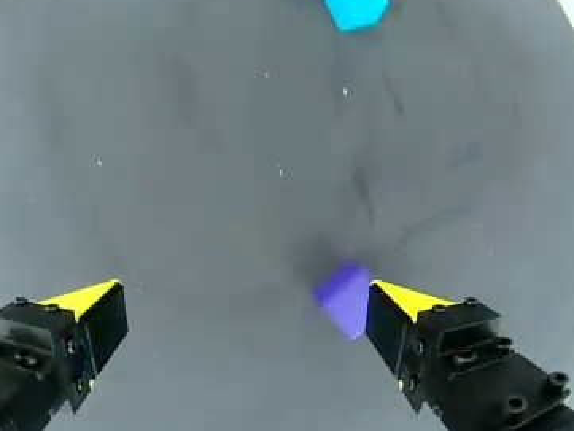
what depth is point (x=31, y=178) at
(in centimetres) Reply in plain English.

18.5 cm.

At what distance from the camera does the purple cube located at (x=342, y=293) appear, in centimetres? Reply in plain English.

Somewhere near 17.2 cm.

Point (x=31, y=178) from the purple cube located at (x=342, y=293), distance, in centimetres? Reply in plain English.

I get 21.7 cm.

If I'm looking through this camera, how far away is point (x=209, y=317), in centimetres? Reply in plain English.

About 19.6 cm.

Camera-to-point (x=299, y=392) range, in centimetres? Reply in plain English.

20.1 cm or so.

Estimate the real-world distance between point (x=209, y=166) and point (x=342, y=380). (in centimetres) Reply in plain English.

roughly 16.4 cm

